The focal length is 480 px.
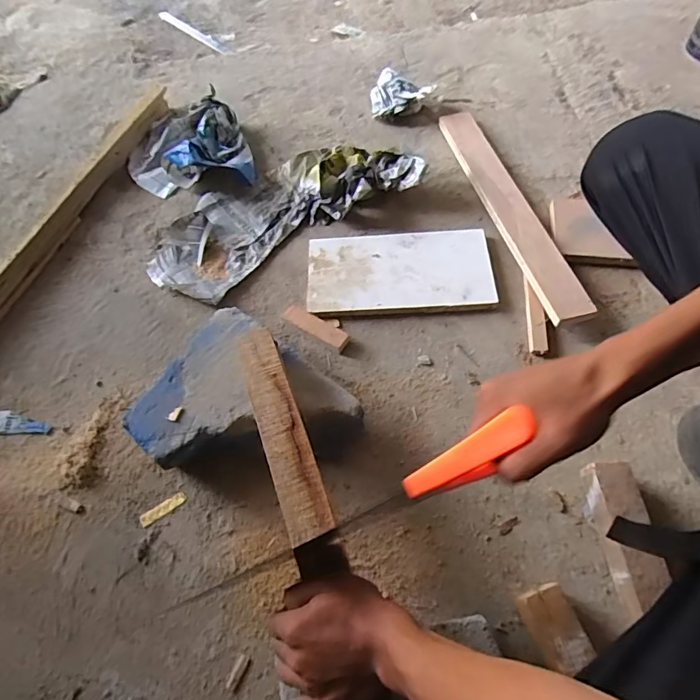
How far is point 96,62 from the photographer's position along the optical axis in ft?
3.403

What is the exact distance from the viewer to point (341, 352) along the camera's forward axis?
26.37 inches

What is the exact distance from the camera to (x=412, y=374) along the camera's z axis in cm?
65.1

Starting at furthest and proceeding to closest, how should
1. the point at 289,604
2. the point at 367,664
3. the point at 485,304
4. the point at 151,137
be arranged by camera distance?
the point at 151,137, the point at 485,304, the point at 289,604, the point at 367,664

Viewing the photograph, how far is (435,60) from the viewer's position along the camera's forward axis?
97.3 centimetres

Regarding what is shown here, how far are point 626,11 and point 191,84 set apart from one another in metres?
0.931

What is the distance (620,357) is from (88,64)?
3.950 ft

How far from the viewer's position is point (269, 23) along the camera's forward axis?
112.5cm

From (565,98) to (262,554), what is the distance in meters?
0.942

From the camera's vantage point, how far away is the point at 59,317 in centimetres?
72.6

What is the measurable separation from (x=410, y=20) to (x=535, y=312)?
827mm

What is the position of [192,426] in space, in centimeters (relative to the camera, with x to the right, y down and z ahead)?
(-18.2, 8.8, 55.2)

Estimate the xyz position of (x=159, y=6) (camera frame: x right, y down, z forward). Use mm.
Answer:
(-459, -826, 1156)

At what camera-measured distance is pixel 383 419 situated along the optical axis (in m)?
0.622

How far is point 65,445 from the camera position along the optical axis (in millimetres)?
623

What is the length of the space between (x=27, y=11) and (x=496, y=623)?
1.607 meters

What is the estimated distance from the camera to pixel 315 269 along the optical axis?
2.369 feet

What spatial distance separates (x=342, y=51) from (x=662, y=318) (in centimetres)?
96.4

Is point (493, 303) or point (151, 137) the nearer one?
point (493, 303)

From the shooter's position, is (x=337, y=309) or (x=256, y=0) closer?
(x=337, y=309)

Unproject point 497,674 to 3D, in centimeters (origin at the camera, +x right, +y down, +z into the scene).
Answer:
(8.3, 18.2, 27.0)

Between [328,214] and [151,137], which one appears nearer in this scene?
[328,214]

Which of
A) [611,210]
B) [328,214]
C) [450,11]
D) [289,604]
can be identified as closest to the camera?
[289,604]
